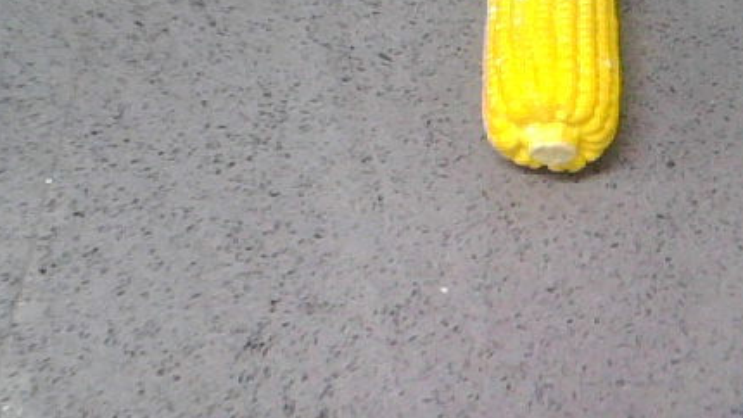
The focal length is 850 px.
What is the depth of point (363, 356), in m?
0.29
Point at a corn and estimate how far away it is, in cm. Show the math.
Position in the image: (552, 25)
Edges: (488, 11), (615, 11)
Apparent span = 615 − 488 = 127 px
Physical span ≈ 4.9 cm
Depth = focal length × physical span / apparent span = 850 × 4.9 / 127 = 32.8 cm
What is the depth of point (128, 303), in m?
0.30
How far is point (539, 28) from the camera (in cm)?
30.7
